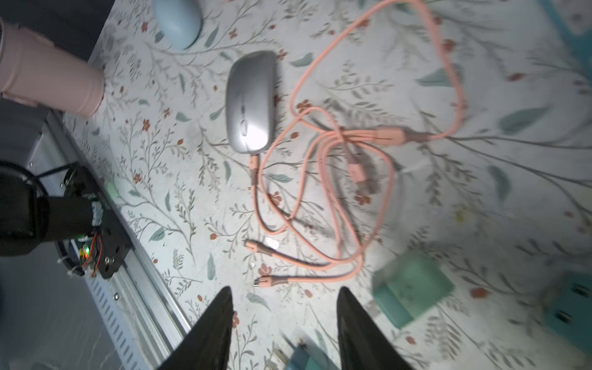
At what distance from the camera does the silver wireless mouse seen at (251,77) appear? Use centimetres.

22.3 cm

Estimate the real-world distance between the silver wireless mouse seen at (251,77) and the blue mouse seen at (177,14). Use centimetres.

15.6 cm

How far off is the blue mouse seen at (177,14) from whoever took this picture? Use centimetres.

27.4 cm

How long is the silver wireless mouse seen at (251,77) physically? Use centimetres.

10.6 cm

